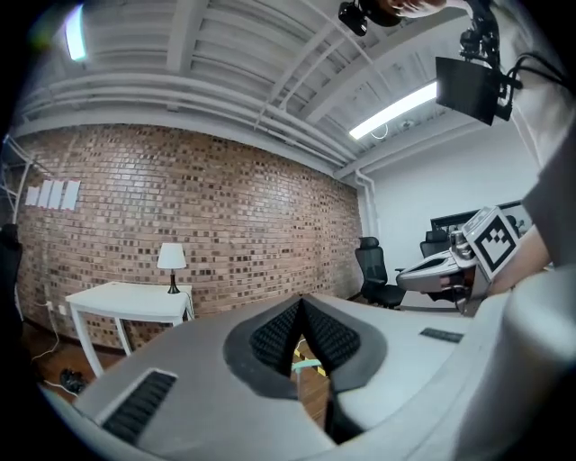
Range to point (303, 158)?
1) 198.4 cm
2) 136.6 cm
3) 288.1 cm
1)
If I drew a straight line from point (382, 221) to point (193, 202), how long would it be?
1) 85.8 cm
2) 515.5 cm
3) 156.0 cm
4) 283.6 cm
4)
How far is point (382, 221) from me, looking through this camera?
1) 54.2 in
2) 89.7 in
2)
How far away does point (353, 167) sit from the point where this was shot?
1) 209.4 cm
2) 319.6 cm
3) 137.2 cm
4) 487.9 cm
1)
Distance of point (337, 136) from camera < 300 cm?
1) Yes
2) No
1)
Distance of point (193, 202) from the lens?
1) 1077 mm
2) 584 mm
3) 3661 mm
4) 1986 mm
1)
